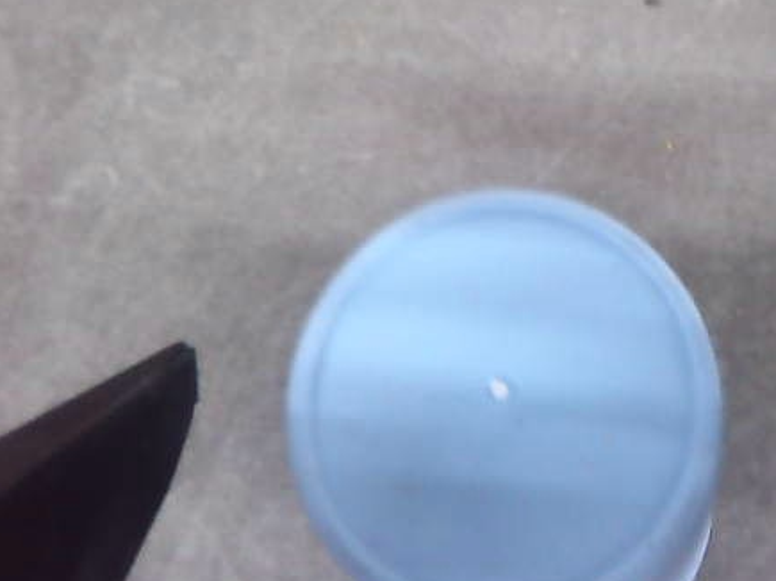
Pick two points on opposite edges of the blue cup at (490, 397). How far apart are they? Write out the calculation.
True size ≈ 5.6 cm
Endpoints: (286, 397), (719, 397)
Size in pixels = 719 − 286 = 433 px
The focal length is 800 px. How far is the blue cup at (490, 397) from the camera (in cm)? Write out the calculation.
Distance from the camera = focal length × true size ÷ size in pixels = 800 × 5.6 ÷ 433 = 10.3 cm
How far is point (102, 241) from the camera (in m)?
0.24
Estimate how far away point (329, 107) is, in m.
0.25
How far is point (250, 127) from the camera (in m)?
0.25
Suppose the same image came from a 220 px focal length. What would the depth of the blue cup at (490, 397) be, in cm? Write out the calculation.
Distance from the camera = focal length × true size ÷ size in pixels = 220 × 5.6 ÷ 433 = 2.8 cm
